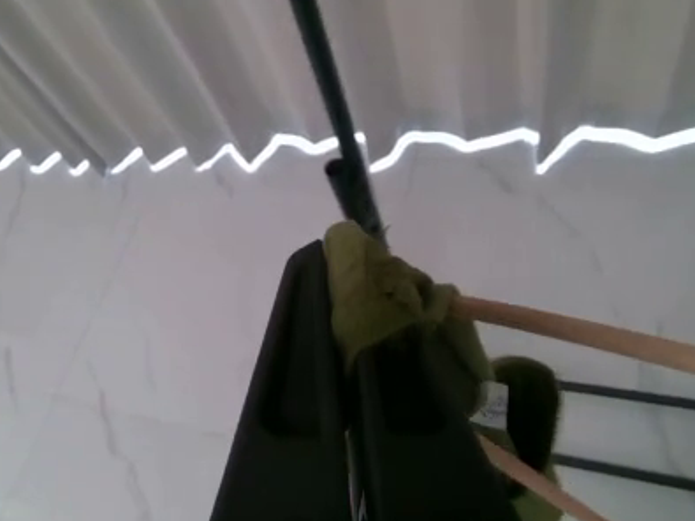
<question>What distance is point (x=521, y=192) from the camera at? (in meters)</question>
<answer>1.419 m.</answer>
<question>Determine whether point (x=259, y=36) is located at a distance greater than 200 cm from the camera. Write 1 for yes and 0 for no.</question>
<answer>0</answer>
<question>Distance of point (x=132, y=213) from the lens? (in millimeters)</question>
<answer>1667 mm.</answer>
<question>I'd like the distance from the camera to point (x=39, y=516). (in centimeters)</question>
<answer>121.0 cm.</answer>
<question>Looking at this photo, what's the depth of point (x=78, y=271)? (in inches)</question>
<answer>62.7 in.</answer>
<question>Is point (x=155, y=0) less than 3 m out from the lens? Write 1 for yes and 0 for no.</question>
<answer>1</answer>
